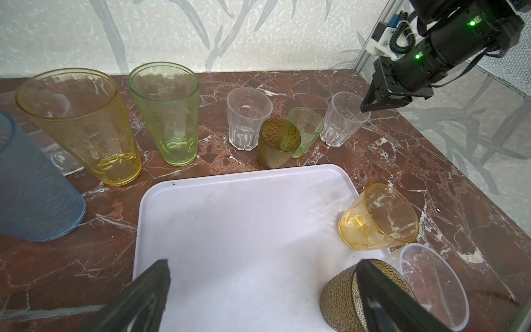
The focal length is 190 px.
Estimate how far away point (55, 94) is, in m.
0.213
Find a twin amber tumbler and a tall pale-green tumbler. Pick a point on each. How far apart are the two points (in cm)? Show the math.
Twin amber tumbler: pixel (70, 100), depth ≈ 22.8 cm
Tall pale-green tumbler: pixel (172, 112), depth ≈ 23.5 cm
Difference in the image plane ≈ 12.2 cm
Depth difference = 23.5 - 22.8 = 0.7 cm
Total distance = sqrt(difference in the image plane^2 + depth difference^2) = sqrt(12.2^2 + 0.7^2) = 12.2 cm
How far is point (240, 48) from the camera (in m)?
0.540
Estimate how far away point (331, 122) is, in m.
0.411
